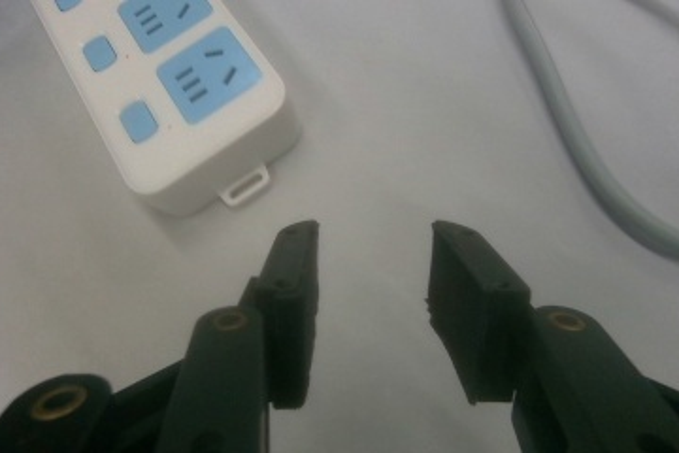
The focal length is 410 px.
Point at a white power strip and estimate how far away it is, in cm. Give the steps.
Position in the image: (180, 83)
Edge pixels: (96, 122), (252, 41)
Size in the image = √((252 - 96)² + (122 - 41)²) = 176 px
Real size ≈ 7.0 cm
Depth = focal length · real size / size in the image = 410 · 7.0 / 176 = 16.3 cm
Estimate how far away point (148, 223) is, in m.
0.18
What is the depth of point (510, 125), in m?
0.17
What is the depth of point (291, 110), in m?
0.16
